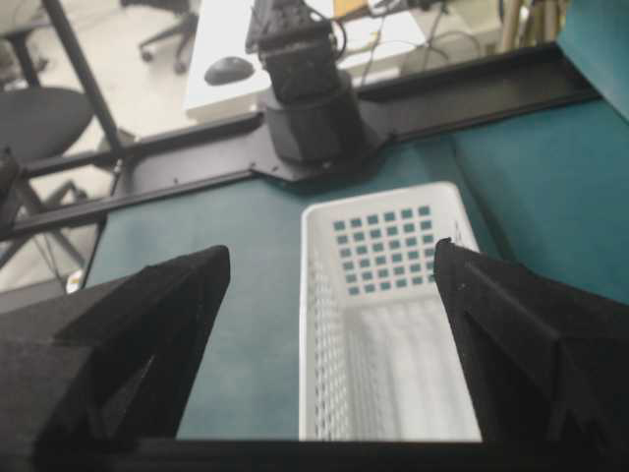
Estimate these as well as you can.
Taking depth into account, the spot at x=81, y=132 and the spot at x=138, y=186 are 101.1 cm apart.
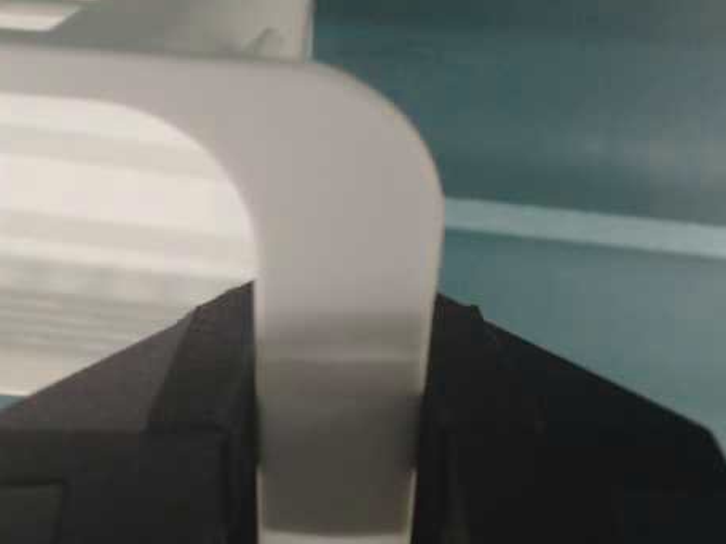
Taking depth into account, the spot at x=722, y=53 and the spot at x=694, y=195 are 5.3 cm apart.
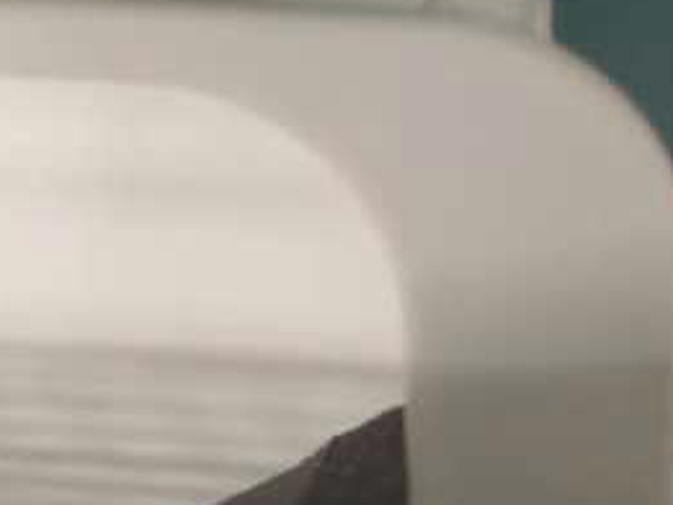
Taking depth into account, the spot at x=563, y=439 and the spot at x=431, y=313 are 1.2 cm apart.
